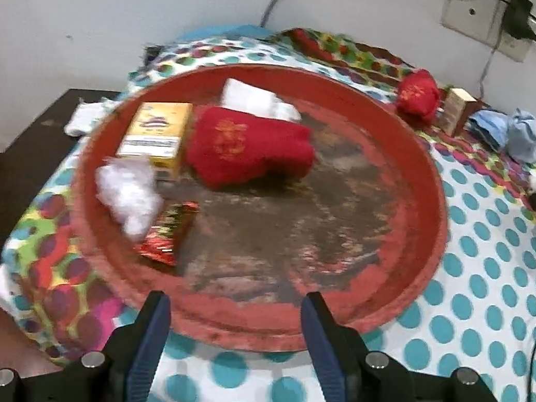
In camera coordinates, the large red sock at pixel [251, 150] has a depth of 24 cm.
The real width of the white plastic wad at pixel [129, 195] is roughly 4 cm.
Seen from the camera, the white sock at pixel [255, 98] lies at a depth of 29 cm.
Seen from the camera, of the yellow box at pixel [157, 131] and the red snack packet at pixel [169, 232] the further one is the yellow box.
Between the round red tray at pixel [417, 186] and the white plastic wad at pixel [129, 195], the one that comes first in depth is the white plastic wad.
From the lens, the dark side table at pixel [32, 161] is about 52 cm away.
